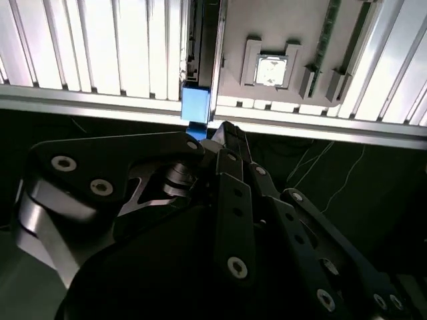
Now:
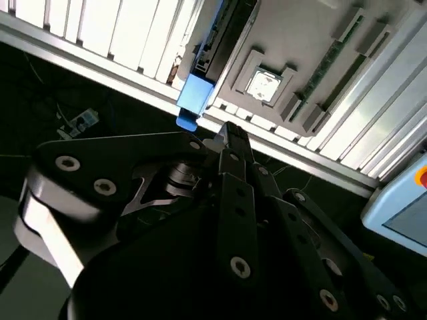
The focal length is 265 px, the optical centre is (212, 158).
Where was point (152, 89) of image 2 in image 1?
[167, 109]
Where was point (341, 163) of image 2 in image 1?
[383, 121]
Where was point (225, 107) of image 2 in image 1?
[241, 103]
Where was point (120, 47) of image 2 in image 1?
[129, 81]
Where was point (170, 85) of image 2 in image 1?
[181, 101]
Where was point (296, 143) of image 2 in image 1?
[325, 115]
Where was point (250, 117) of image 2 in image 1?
[269, 105]
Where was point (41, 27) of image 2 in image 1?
[60, 88]
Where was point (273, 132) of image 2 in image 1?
[297, 112]
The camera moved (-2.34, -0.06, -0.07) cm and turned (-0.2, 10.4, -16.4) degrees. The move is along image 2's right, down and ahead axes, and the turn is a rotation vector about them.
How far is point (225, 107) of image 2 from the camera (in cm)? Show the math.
In image 1: (241, 103)
Lens distortion: small
With the camera's turn undone = (241, 103) rotated by (0.2, -10.4, 16.4) degrees = (208, 106)
Shift in x = 208 − 225 = -17 px
Pixels from centre = 208 − 212 = -4 px
Depth = (focal length × move right − pixels from centre × move ahead) / shift = (265 × (-2.34) − (-4) × (-0.07)) / (-17) = (-620.1 − 0.28) / (-17) = -620.38 / (-17) = 36.5 cm
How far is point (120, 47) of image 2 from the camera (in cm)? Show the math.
In image 1: (129, 81)
Lens distortion: small
With the camera's turn undone = (129, 81) rotated by (0.2, -10.4, 16.4) degrees = (101, 46)
Shift in x = 101 − 120 = -19 px
Pixels from centre = 101 − 212 = -111 px
Depth = (focal length × move right − pixels from centre × move ahead) / shift = (265 × (-2.34) − (-111) × (-0.07)) / (-19) = (-620.1 − 7.77) / (-19) = -627.87 / (-19) = 33.0 cm
